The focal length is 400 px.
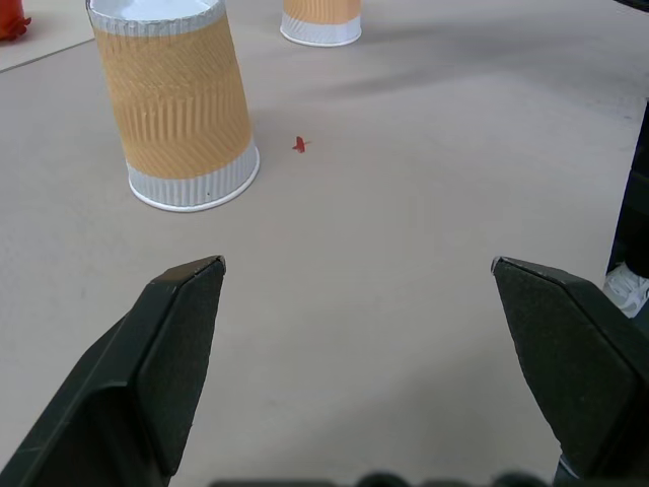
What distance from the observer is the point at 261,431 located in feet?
0.43

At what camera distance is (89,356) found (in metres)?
0.06

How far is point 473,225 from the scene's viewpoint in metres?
0.20

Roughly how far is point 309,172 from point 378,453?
0.15m

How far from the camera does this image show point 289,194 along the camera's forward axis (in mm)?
216

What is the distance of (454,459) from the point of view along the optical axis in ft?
0.41

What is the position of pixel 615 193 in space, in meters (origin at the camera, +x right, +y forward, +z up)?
(0.167, 0.230, 0.030)

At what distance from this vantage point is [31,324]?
0.510ft

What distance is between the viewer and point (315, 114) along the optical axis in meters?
0.27

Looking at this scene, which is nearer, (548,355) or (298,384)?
(548,355)

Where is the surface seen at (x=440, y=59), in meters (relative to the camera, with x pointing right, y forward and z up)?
(0.096, 0.334, 0.156)

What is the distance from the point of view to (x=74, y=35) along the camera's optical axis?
13.01 inches

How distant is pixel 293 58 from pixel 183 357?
12.01 inches

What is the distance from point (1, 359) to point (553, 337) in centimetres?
17.8

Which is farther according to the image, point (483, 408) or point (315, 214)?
point (315, 214)

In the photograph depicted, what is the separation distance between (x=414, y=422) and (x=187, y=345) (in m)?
0.09

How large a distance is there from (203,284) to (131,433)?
3.3 centimetres

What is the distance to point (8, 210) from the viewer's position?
197 mm

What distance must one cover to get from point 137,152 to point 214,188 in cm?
3.9

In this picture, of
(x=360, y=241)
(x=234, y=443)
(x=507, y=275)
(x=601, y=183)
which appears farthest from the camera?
(x=601, y=183)

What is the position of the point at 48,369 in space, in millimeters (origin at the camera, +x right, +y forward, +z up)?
(-100, 143, -45)

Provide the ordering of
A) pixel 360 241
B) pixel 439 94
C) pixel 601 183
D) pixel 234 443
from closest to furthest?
1. pixel 234 443
2. pixel 360 241
3. pixel 601 183
4. pixel 439 94

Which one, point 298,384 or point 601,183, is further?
point 601,183
